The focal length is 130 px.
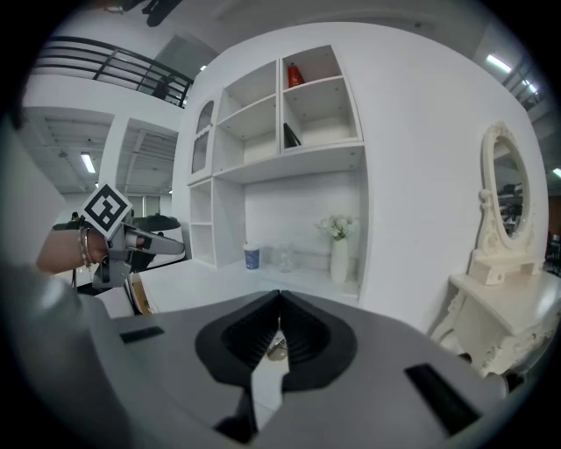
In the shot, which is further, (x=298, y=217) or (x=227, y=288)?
(x=298, y=217)

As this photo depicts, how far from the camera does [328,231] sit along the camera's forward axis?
45.6 centimetres

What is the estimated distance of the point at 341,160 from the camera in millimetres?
451

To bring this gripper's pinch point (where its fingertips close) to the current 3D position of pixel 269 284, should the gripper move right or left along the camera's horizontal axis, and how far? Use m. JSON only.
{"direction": "left", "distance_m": 0.048}

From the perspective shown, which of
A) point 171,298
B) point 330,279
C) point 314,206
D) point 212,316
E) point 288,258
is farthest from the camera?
point 314,206

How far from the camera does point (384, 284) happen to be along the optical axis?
517 millimetres

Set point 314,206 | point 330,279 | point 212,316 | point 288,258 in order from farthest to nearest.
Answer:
point 314,206, point 288,258, point 330,279, point 212,316

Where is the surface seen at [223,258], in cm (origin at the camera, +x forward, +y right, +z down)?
(70.5, -34.2, 18.6)

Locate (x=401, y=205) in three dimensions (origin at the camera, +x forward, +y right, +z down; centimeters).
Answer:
(46.4, 52.9, -9.0)

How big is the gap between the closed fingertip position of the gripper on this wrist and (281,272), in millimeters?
543

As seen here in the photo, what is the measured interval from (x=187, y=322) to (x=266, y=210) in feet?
2.457

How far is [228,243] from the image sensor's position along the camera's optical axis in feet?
2.432

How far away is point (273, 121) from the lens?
62.2 cm

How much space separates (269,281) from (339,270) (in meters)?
0.294

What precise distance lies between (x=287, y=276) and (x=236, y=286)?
22.5 cm

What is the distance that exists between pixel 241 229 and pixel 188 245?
3.006 ft

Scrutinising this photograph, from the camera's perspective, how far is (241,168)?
54.9cm

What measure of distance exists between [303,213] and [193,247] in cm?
74.7

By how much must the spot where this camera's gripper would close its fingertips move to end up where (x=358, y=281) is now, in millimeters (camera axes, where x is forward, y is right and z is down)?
(350, 303, 165)

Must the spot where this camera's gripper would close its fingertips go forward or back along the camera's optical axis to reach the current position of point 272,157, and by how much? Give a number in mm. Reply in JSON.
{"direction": "forward", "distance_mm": 355}

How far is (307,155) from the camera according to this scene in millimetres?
431

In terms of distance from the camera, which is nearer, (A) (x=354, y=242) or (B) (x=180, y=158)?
(A) (x=354, y=242)

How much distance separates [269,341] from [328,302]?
59mm

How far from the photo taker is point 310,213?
668mm

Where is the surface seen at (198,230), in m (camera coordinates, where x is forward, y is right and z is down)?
(0.811, -0.576, 0.030)

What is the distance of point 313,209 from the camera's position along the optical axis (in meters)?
0.660
